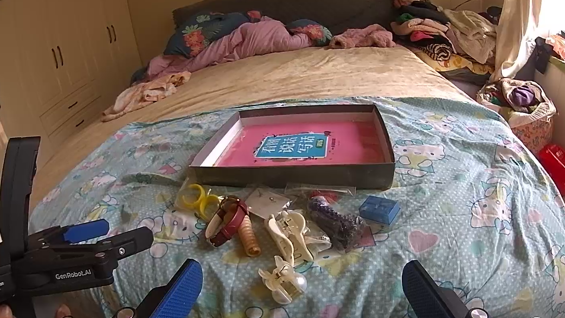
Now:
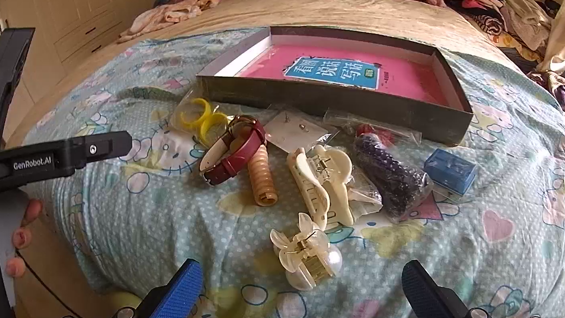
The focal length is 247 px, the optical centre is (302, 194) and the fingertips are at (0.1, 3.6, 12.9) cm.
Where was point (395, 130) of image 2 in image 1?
[336, 190]
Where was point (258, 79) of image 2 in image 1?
[236, 167]
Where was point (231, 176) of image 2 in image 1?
[228, 239]
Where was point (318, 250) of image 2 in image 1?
[289, 276]
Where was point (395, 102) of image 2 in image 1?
[335, 168]
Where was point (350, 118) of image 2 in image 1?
[303, 187]
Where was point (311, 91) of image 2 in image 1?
[275, 170]
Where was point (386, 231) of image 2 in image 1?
[335, 259]
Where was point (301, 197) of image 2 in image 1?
[276, 247]
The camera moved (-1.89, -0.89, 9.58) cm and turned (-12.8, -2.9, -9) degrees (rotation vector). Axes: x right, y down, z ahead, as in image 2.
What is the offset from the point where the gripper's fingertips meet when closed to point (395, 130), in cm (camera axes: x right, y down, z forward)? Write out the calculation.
Match in image 1: (336, 190)
Lens distortion: too large to triangulate
Depth by eye ~ 20.4 cm
Right of the camera ~ 8.3 cm
Down from the camera ~ -5.7 cm
Offset = (right, down, depth) - fingertips = (8.3, -5.7, 20.4) - (0.1, 3.6, 12.9) = (8.2, -9.3, 7.5) cm
Between the fingers? no
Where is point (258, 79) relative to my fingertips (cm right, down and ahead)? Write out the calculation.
Match in image 1: (236, 167)
Lens distortion: too large to triangulate
Depth by eye ~ 22.4 cm
Right of the camera ~ -4.4 cm
Down from the camera ~ -11.4 cm
Offset = (right, down, depth) - fingertips = (-4.4, -11.4, 22.4) - (0.1, 3.6, 12.9) = (-4.5, -15.0, 9.5) cm
Between the fingers? no
